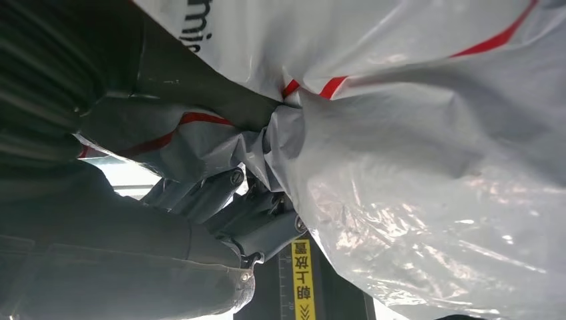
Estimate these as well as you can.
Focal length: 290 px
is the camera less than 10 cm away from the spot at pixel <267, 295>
no
